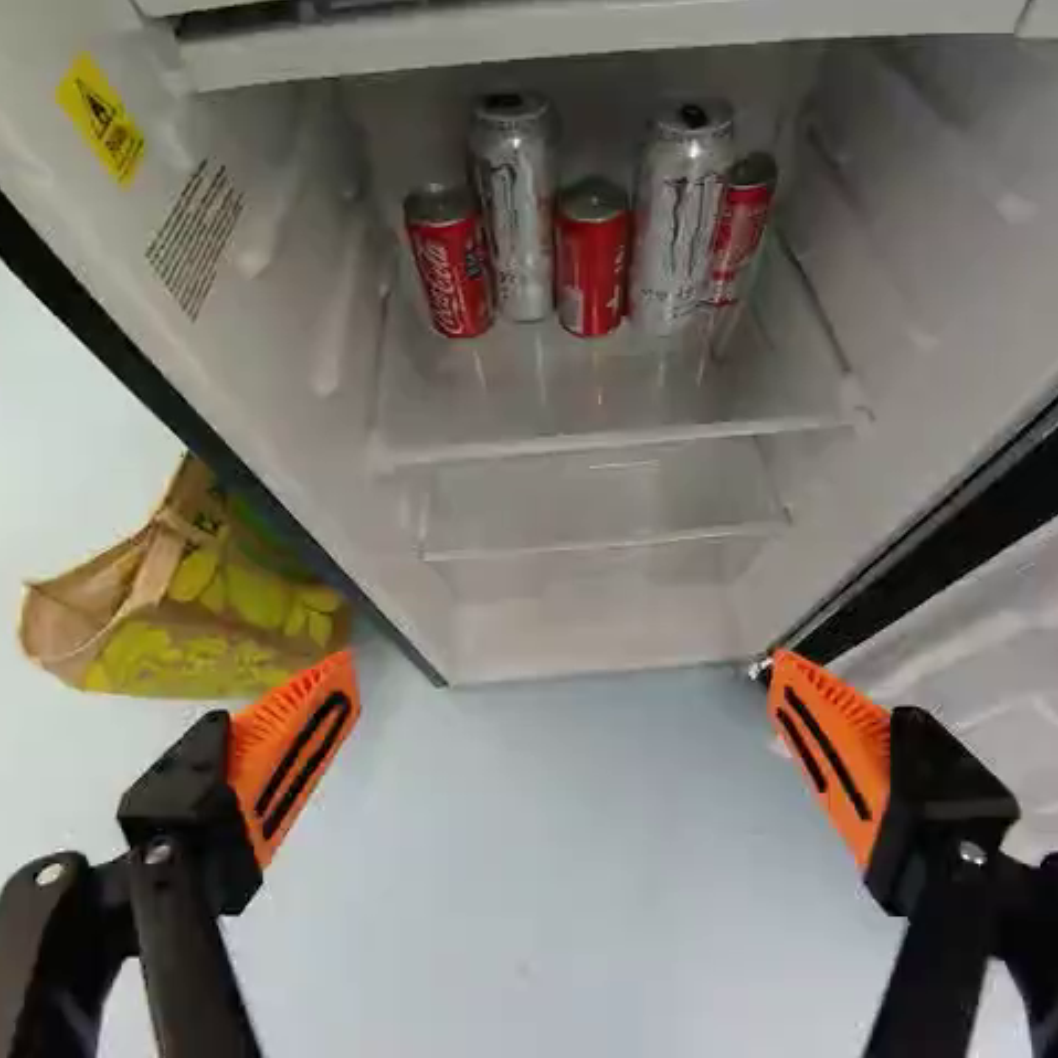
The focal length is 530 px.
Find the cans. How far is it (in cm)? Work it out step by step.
Position in the image: (595, 270)
Edge pixels: (557, 257), (628, 257)
Apparent size = 628 - 557 = 71 px
Physical size ≈ 5.4 cm
Depth = focal length · physical size / apparent size = 530 · 5.4 / 71 = 40.3 cm
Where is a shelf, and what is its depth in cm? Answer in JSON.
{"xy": [604, 400], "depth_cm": 59.1}
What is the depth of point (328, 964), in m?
0.58
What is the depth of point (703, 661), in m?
0.72
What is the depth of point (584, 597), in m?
0.77
